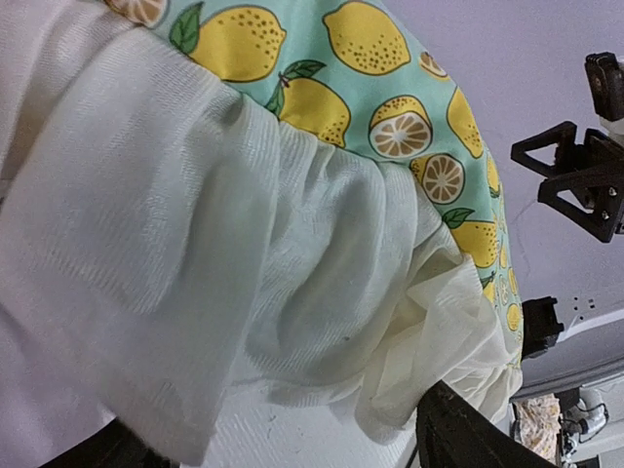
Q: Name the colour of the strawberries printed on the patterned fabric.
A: The fabric is printed with lemons, not strawberries, and they are yellow.
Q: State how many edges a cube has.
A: 12 edges
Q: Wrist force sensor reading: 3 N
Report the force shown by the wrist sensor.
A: The wrist sensor reads 3 N.
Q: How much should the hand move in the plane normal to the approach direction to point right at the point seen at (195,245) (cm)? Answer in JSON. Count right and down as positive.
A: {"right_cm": -2.3, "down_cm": -5.4}
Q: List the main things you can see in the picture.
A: There is a white ribbed cloth, a teal fabric with a lemon print, black gripper parts, and a pale tabletop.
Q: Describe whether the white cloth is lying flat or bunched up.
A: Bunched up and wrinkled
